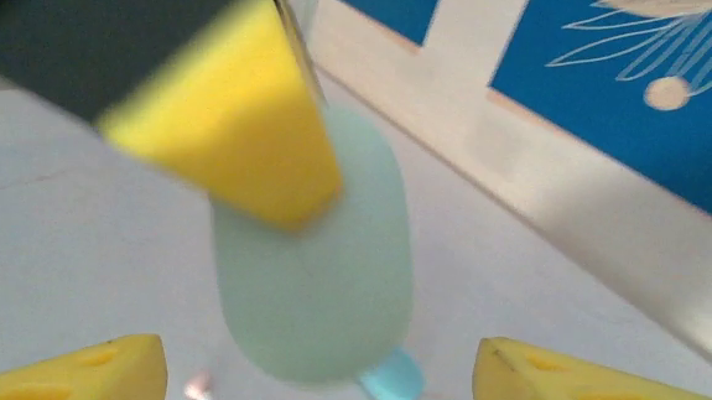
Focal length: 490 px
Suppose the picture were reflected as in a mirror. Where would the gripper sit relative to the small blue earbud at <393, 383>, right or left?
Answer: right
To drag the small blue earbud at <393, 383> away from the tiny pink earbud at <198, 390>, should I pull it rightward in the picture?
Answer: yes
To set a cup down right next to the tiny pink earbud at <198, 390>, which side of the image should it go on, right or left?
Answer: left
